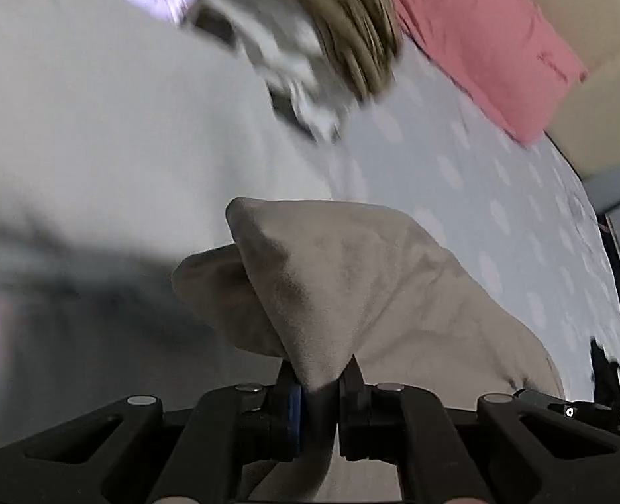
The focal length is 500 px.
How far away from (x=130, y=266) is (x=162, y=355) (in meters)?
0.088

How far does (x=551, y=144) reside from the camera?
4.991 ft

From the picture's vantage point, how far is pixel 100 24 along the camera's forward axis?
27.2cm

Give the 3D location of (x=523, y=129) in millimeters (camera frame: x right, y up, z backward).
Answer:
(567, 326, -1199)

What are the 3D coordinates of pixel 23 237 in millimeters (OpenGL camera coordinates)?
(-139, 7, -211)

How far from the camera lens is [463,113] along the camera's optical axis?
994 millimetres

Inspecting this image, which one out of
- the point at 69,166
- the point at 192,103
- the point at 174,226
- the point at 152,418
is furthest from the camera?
the point at 192,103

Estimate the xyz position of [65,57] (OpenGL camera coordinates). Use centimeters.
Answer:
(-14.2, 11.1, -24.3)

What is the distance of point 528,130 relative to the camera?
3.971 feet

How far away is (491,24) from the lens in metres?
1.045

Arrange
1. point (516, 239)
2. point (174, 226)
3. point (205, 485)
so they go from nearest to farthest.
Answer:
1. point (205, 485)
2. point (174, 226)
3. point (516, 239)

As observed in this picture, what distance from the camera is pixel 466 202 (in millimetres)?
778

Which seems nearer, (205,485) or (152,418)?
(205,485)

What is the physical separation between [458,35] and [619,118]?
32.11 inches

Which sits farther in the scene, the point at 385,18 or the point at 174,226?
the point at 385,18

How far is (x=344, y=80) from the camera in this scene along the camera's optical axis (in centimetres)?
50.8

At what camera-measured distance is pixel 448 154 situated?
2.713 feet

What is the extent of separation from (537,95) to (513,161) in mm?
243

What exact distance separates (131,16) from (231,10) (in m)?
0.162

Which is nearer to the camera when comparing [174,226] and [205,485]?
[205,485]

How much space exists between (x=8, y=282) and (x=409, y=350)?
21.7cm

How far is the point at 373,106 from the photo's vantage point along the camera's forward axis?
2.333 feet

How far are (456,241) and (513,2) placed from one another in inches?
30.63
